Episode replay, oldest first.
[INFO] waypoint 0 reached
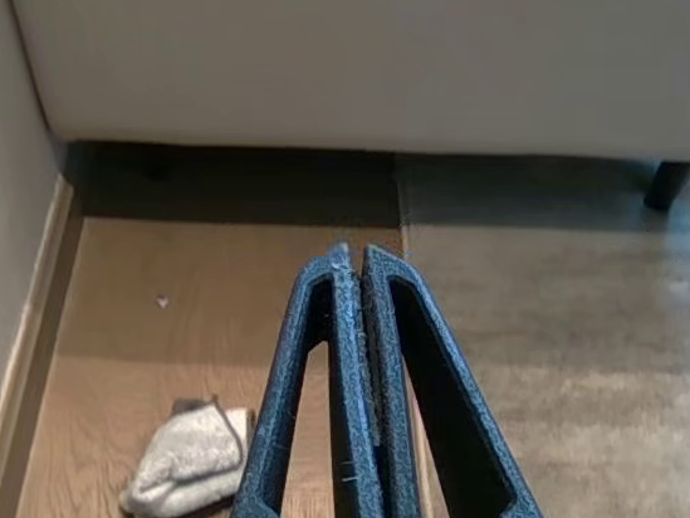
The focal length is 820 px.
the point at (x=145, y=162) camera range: 42.6 inches
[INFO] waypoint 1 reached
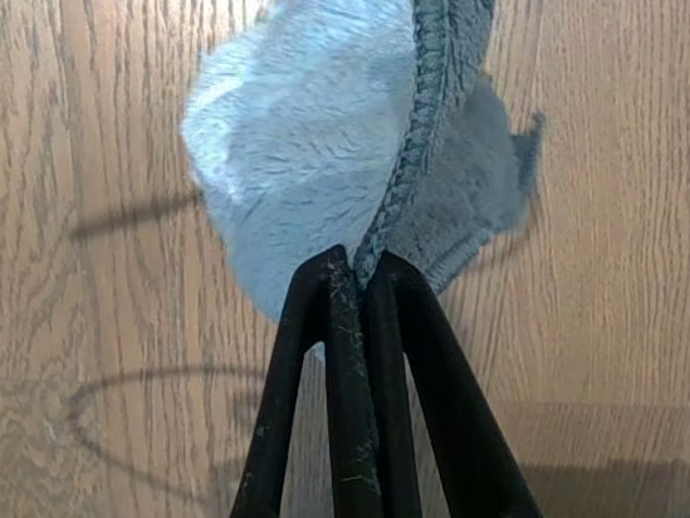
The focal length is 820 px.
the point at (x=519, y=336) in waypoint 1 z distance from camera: 20.2 inches
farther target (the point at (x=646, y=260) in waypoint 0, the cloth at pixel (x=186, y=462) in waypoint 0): the point at (x=646, y=260) in waypoint 0
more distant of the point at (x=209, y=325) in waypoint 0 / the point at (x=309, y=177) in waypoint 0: the point at (x=309, y=177) in waypoint 0
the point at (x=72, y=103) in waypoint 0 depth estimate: 33.6 inches
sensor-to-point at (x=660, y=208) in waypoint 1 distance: 19.2 inches
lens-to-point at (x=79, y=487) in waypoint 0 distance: 31.0 inches
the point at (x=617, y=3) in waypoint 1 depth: 17.7 inches
